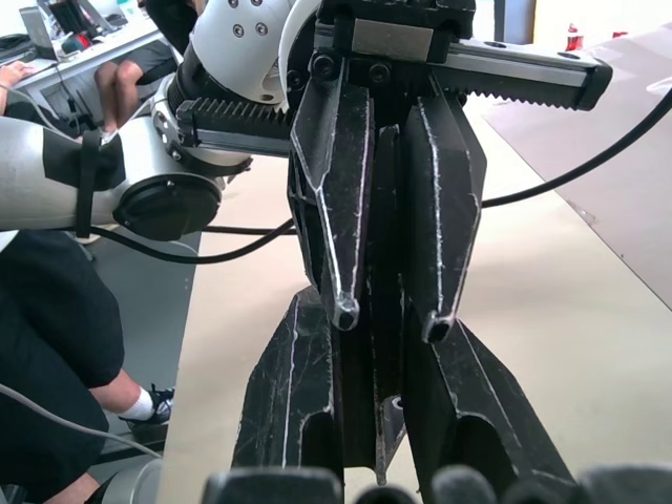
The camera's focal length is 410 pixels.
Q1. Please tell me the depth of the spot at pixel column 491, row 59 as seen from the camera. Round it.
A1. Looks like 10 cm.

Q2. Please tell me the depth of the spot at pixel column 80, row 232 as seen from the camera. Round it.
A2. Looks like 26 cm.

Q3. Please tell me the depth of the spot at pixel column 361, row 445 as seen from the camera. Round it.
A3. Looks like 8 cm.

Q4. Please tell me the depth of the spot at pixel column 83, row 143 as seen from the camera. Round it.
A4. Looks like 24 cm.

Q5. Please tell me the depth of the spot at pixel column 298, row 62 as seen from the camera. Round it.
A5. Looks like 10 cm.

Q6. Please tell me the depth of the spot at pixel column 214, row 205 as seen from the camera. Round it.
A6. Looks like 27 cm.

